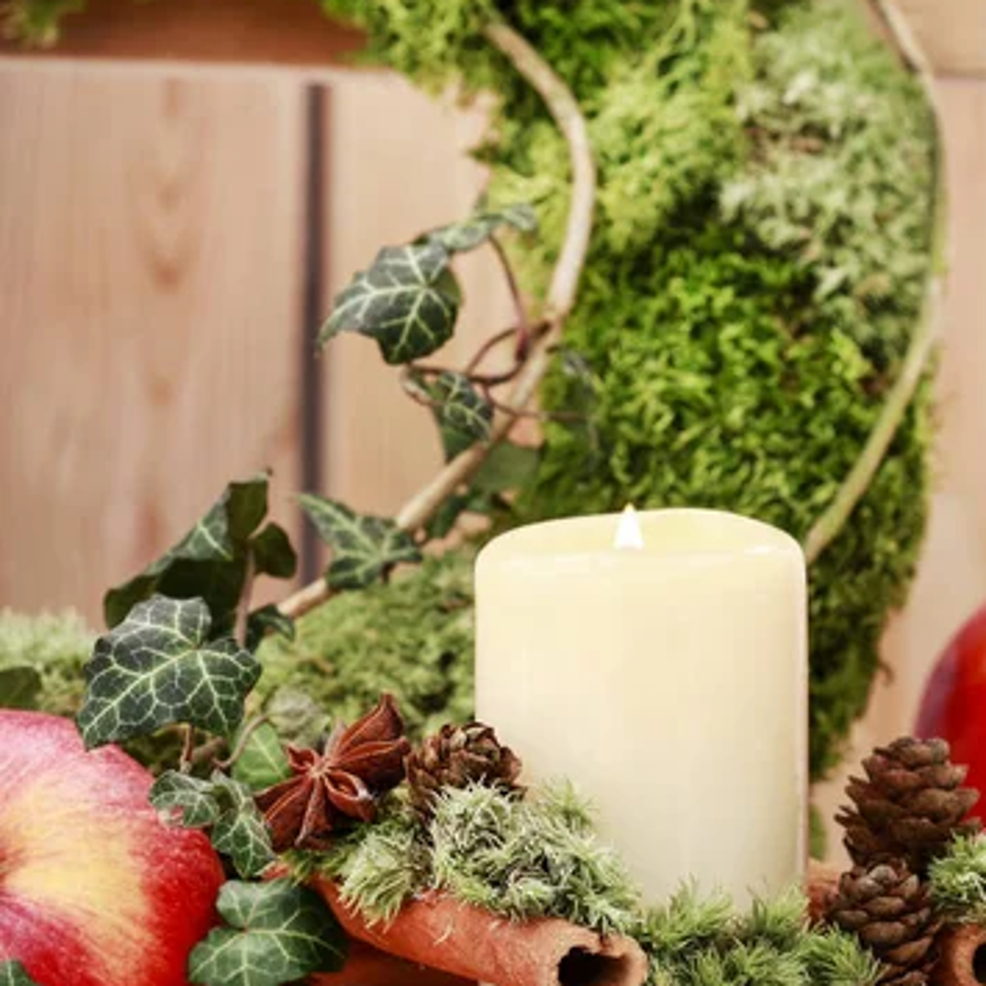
Measured from the camera, point (290, 820) is twenty-two inches away.
The vector from the pine cone at (906, 804) to the star anise at (337, 779) has a length of four inches.
The picture puts the white pillar candle at (659, 726) at a depth of twenty-one inches.
The z-distance from the camera to the star anise at (337, 779) is twenty-two inches.
The z-distance from the camera to point (356, 765) is twenty-two inches.
